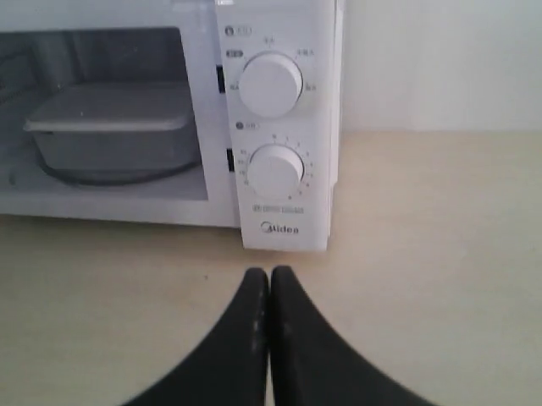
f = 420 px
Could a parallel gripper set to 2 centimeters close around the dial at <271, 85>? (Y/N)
N.
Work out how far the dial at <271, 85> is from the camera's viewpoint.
297 millimeters.
